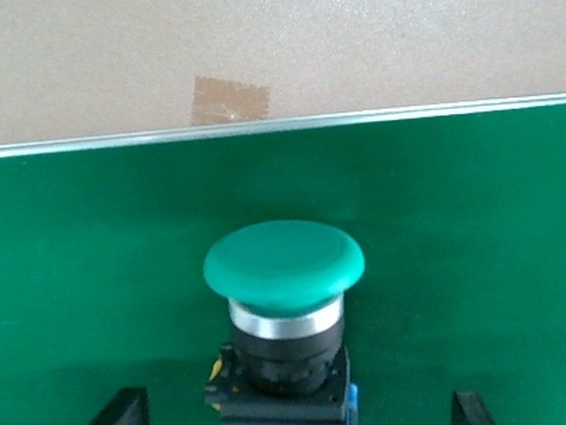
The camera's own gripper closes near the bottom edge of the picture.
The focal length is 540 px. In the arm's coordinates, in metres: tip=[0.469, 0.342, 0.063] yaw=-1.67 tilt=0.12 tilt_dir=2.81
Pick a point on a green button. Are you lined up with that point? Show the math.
Green button: at (283, 268)
Going straight down, the gripper lands at: (305, 407)
Offset right in the picture ≈ -0.002 m
Offset up in the picture ≈ 0.052 m
Picture right, in the arm's axes = (cos(yaw), sin(yaw)) = (cos(-1.67), sin(-1.67)) = (-0.099, -0.995)
Picture up, in the arm's axes = (-sin(yaw), cos(yaw)) = (0.995, -0.099)
Move = offset right × picture right + offset up × picture up = -0.002 × (-0.099, -0.995) + 0.052 × (0.995, -0.099) = (0.052, -0.003) m
New position = tip + move = (0.469, 0.342) + (0.052, -0.003) = (0.521, 0.339) m
Length of the move = √(0.052² + (-0.003)²) = 0.052 m
Lined up (within 0.02 m)? 0.052 ≥ 0.02, so no
